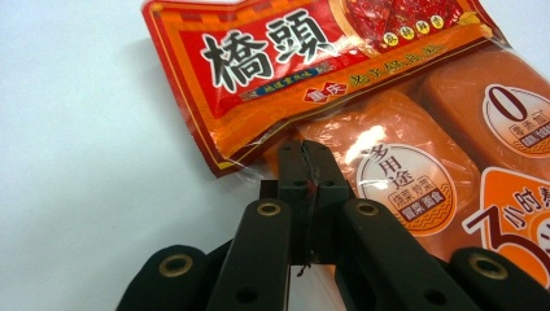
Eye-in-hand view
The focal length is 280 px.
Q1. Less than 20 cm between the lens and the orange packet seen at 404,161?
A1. Yes.

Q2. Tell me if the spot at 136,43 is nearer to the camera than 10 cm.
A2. No.

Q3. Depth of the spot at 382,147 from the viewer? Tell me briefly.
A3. Approximately 10.8 cm.

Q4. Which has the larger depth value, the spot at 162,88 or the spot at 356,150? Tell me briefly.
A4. The spot at 162,88 sits farther back.

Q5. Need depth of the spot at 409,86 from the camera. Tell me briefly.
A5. The camera is 12.6 cm from the spot at 409,86.

